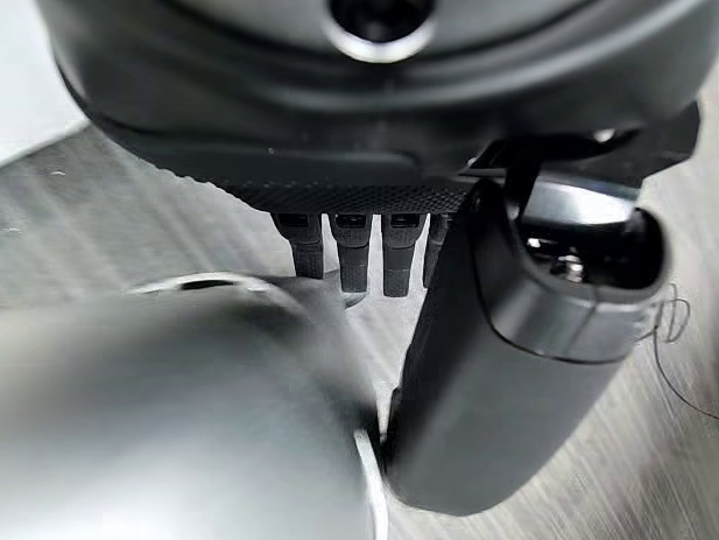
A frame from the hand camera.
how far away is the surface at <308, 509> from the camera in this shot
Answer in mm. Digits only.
75

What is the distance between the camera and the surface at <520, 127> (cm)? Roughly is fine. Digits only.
5

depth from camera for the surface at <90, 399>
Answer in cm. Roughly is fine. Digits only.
6

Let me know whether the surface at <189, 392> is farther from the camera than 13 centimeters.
nope

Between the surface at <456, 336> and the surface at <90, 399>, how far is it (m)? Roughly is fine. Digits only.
0.07

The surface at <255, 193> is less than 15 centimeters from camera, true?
yep

